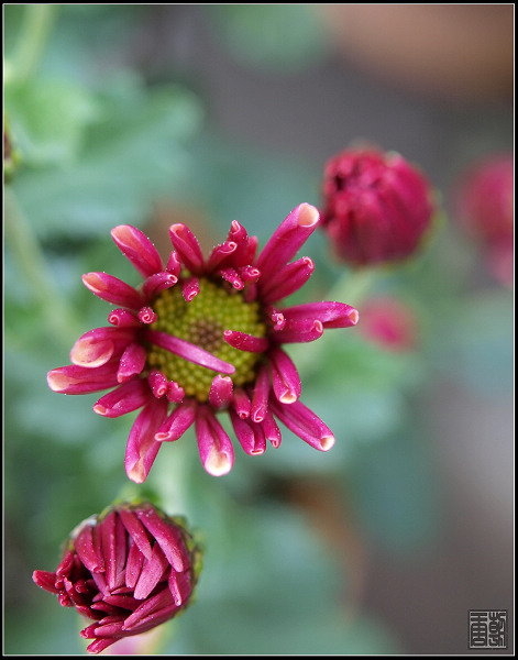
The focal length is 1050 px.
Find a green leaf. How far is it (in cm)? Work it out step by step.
Location: (116, 165)
Opposite edges: (36, 231), (195, 99)
Apparent span = sqrt((195 - 36)**2 + (231 - 99)**2) = 207 px
Actual span ~ 3.6 cm
Distance from the camera = focal length * actual span / apparent span = 1050 * 3.6 / 207 = 18.3 cm
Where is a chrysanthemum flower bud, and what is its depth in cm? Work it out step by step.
Location: (125, 571)
Opposite edges: (62, 604), (191, 536)
Apparent span = sqrt((191 - 62)**2 + (604 - 536)**2) = 146 px
Actual span ~ 1.7 cm
Distance from the camera = focal length * actual span / apparent span = 1050 * 1.7 / 146 = 12.2 cm
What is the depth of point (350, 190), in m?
0.145
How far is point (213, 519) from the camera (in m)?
0.181
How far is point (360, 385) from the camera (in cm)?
18.8
